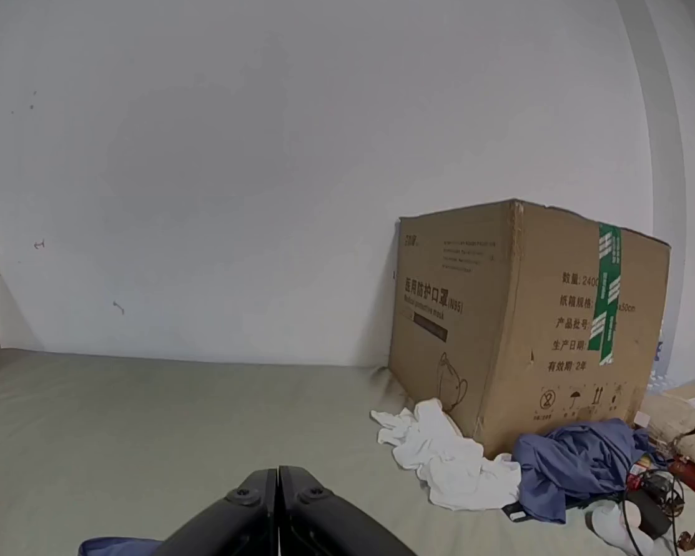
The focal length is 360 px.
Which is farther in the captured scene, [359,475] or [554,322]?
[554,322]

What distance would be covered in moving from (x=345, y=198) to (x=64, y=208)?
96.9 centimetres

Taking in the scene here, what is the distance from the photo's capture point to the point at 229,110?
102.6 centimetres

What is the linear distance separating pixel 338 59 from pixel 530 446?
120.0 centimetres

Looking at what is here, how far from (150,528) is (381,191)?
107.5 cm

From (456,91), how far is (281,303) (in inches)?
38.17

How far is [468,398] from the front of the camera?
0.657 m

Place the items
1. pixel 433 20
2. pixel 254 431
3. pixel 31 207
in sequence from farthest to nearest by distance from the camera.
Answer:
pixel 433 20 > pixel 31 207 > pixel 254 431

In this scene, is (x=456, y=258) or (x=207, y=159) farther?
(x=207, y=159)

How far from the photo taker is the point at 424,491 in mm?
515

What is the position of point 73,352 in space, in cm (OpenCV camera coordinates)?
(-97.3, 24.8, 99.0)

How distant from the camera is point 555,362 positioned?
600 millimetres

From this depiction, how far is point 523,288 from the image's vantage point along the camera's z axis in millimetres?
572

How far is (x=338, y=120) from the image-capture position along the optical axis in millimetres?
1092

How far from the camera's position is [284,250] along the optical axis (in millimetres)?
1101

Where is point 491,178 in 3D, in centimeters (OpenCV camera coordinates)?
(52.2, -35.9, 119.7)

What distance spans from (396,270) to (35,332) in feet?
4.381

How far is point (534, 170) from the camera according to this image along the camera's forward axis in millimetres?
1223

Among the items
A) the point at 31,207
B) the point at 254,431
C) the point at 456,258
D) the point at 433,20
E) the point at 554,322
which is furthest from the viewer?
the point at 433,20

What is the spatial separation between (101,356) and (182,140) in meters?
0.772

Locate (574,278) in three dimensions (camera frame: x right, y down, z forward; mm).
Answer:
(427, -10, 590)

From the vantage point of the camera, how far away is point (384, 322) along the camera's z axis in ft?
3.887

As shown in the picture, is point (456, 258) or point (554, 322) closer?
point (554, 322)
